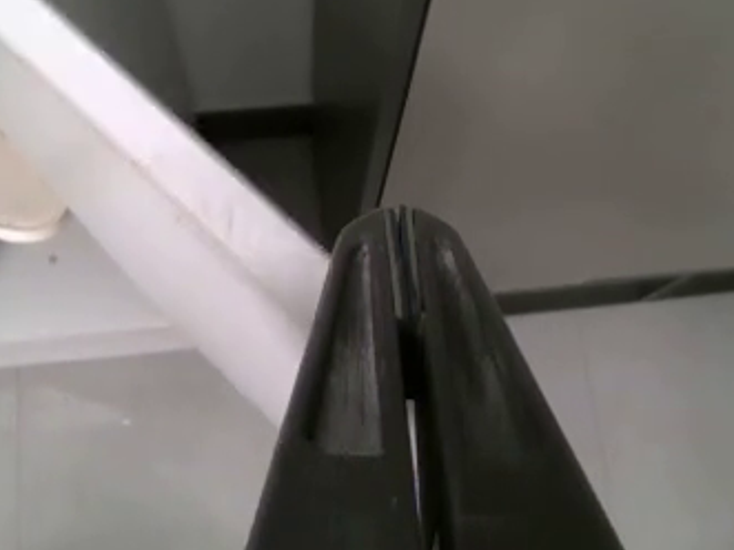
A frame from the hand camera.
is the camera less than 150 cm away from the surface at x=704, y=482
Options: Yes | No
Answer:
Yes
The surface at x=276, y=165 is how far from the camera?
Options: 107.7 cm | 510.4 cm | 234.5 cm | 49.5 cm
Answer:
107.7 cm
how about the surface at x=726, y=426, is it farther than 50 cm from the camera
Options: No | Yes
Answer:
Yes
